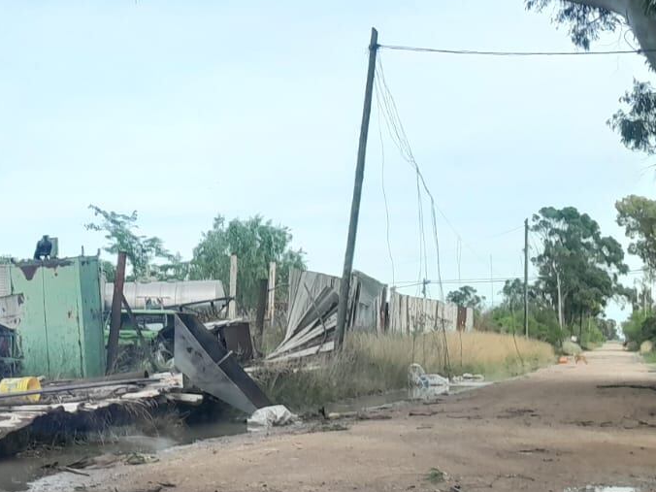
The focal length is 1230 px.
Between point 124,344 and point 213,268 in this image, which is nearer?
point 124,344

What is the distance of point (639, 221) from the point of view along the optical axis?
49.6 metres

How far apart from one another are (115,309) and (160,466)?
7.57 metres

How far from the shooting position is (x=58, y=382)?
14.7 m

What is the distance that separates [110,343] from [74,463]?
650cm

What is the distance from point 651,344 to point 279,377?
58415 millimetres

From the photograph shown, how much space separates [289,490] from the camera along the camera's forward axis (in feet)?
26.4

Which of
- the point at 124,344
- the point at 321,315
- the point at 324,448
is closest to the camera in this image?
the point at 324,448

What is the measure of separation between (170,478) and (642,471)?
3.46 meters

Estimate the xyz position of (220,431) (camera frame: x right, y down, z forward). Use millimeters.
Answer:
(-1292, 2212, 14844)

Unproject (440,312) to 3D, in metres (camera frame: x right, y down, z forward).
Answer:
(3.26, 1.97, 37.83)

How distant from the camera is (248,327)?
61.0 feet

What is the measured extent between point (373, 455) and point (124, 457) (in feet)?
8.32

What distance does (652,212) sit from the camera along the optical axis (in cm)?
4728

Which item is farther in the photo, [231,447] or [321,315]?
[321,315]

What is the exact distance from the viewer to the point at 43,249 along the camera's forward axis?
63.3ft

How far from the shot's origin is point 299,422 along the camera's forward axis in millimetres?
15075

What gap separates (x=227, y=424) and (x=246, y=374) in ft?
2.22

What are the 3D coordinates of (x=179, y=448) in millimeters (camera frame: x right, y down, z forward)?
(-1481, 2009, 12260)

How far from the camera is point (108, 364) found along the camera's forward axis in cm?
1703

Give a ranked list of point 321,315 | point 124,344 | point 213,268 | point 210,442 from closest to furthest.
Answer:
point 210,442, point 124,344, point 321,315, point 213,268

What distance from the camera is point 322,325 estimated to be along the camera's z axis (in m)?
24.6

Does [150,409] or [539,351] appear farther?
[539,351]
